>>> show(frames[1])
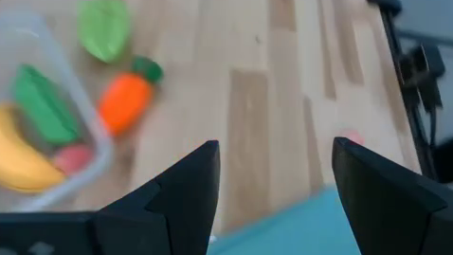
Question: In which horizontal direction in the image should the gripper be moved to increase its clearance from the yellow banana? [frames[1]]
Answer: Right

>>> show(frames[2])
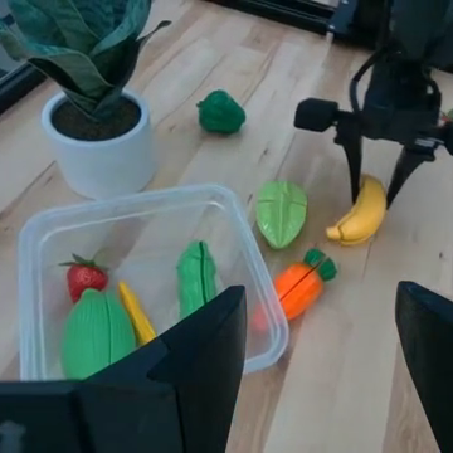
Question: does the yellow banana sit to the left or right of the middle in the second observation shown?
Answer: Right

